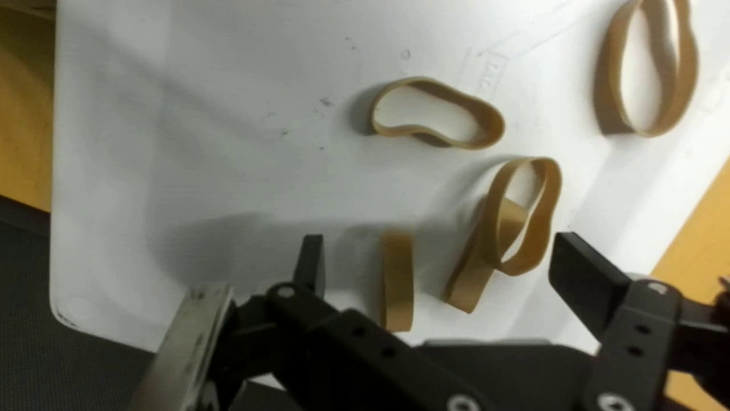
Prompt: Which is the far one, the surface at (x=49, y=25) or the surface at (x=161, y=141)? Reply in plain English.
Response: It would be the surface at (x=49, y=25).

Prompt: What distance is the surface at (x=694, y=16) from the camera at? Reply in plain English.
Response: Estimated at 157mm.

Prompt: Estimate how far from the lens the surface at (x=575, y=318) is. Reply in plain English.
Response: 203mm.

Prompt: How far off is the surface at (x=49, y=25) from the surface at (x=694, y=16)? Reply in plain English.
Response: Somewhere around 401mm.

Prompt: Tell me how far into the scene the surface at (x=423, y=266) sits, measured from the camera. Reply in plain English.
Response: Looks like 198mm.

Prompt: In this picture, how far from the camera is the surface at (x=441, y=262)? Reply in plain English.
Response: Close to 197mm.

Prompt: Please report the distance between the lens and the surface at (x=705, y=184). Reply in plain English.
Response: 178mm or so.

